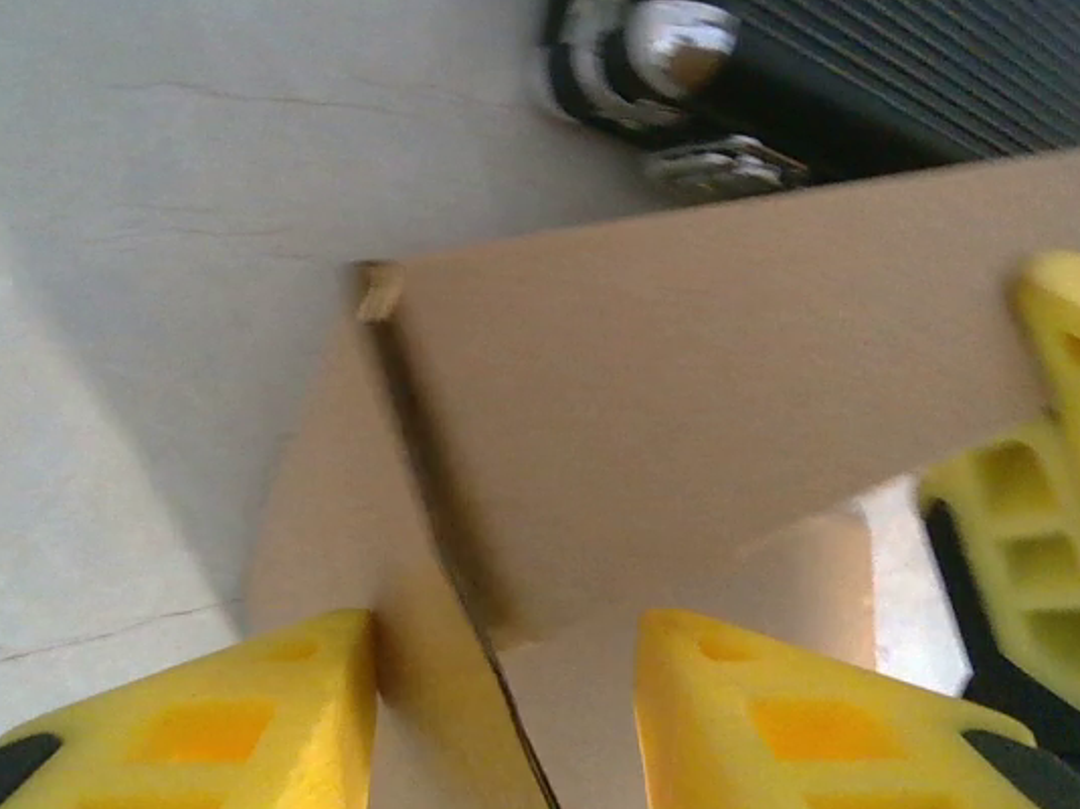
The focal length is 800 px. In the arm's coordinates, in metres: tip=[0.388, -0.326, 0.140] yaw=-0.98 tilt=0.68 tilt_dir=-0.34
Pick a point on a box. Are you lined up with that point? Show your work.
Box: at (652, 391)
Where the gripper would land, going straight down: (246, 474)
Error right in the image ≈ 0.009 m
Error up in the image ≈ 0.031 m
Image right, in the arm's axes = (cos(yaw), sin(yaw)) = (cos(-0.98), sin(-0.98)) = (0.557, -0.830)
Image up, in the arm's axes = (-sin(yaw), cos(yaw)) = (0.830, 0.557)
Move = error right × image right + error up × image up = 0.009 × (0.557, -0.830) + 0.031 × (0.830, 0.557) = (0.031, 0.010) m
Target = tip + move = (0.388, -0.326) + (0.031, 0.010) = (0.419, -0.316) m
Distance to move = √(0.031² + 0.010²) = 0.033 m
Lined up (within 0.02 m)? 0.033 ≥ 0.02, so no
